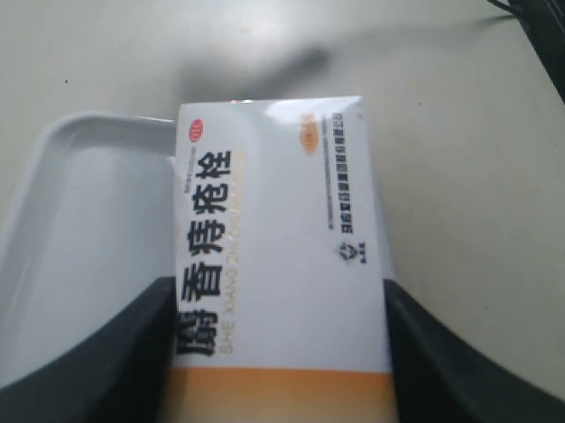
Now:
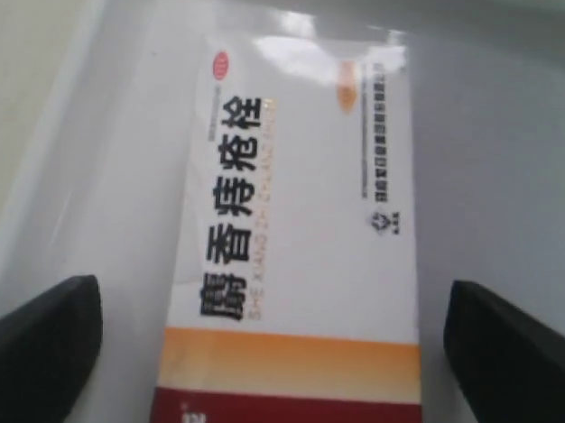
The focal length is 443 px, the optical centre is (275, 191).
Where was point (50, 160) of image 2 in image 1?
[15, 264]
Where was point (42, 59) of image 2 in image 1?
[5, 201]
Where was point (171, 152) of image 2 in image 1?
[99, 249]
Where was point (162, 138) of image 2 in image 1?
[92, 241]
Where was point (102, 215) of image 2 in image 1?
[53, 295]
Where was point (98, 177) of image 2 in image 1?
[49, 271]
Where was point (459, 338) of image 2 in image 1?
on the gripper
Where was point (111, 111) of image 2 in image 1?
[56, 228]
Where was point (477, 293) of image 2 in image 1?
on the gripper
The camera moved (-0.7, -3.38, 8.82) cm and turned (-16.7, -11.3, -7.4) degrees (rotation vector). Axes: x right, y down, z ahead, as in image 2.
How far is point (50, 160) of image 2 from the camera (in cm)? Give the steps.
Match in image 1: (15, 264)
Lens distortion: small
Corrected for the turn = (15, 264) rotated by (16.7, 11.3, 7.4) degrees = (122, 107)
Parallax in x = 122 - 50 = 72 px
Pixels from centre = 122 - 275 = -153 px
Depth = (focal length × move right - pixels from centre × move ahead) / parallax = (443 × (-0.7) - (-153) × 8.82) / 72 = (-310.1 - (-1349.46)) / 72 = 1039.36 / 72 = 14.4 cm
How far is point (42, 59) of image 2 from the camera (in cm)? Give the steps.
Match in image 1: (5, 201)
Lens distortion: small
Corrected for the turn = (5, 201) rotated by (16.7, 11.3, 7.4) degrees = (113, 46)
Parallax in x = 113 - 42 = 71 px
Pixels from centre = 113 - 275 = -162 px
Depth = (focal length × move right - pixels from centre × move ahead) / parallax = (443 × (-0.7) - (-162) × 8.82) / 71 = (-310.1 - (-1428.84)) / 71 = 1118.74 / 71 = 15.8 cm
